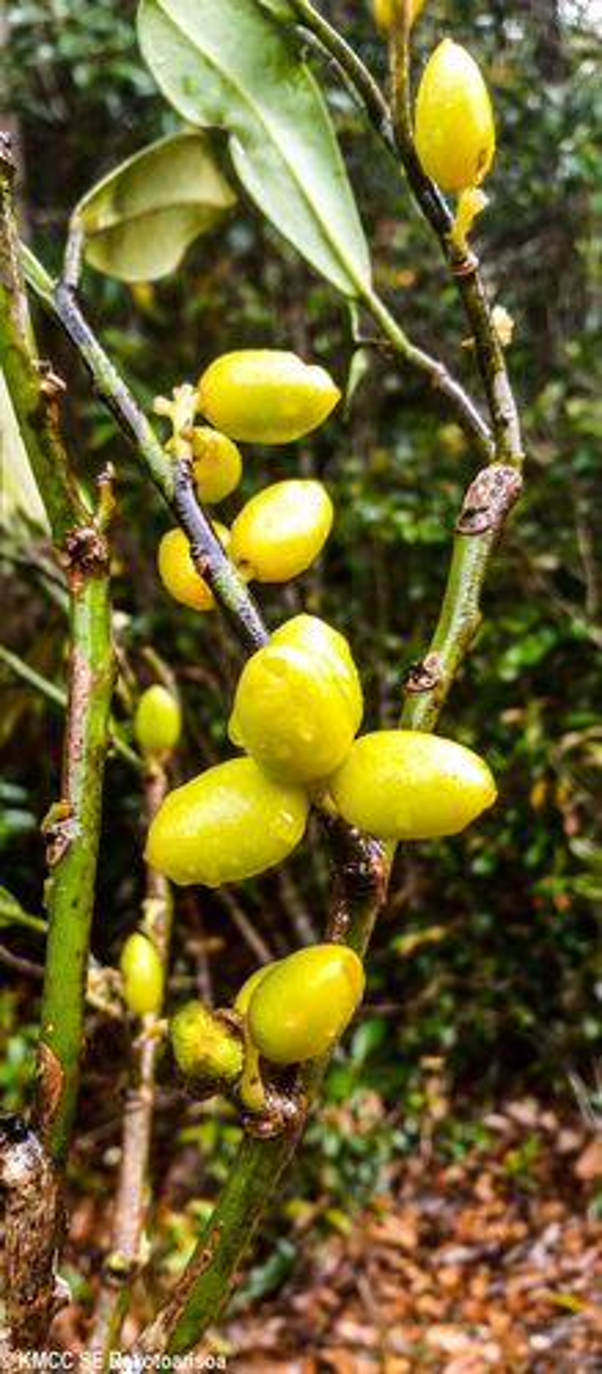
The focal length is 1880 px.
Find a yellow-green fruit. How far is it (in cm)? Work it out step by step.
Position in the image: (410, 784)
Edge pixels: (331, 784), (493, 787)
Size in pixels = √((493 - 331)² + (787 - 784)²) = 162 px
Physical size ≈ 1.5 cm
Depth = focal length · physical size / size in pixels = 1880 · 1.5 / 162 = 17.4 cm
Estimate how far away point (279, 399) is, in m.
0.200
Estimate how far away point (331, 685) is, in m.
0.173
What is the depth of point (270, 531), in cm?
18.9
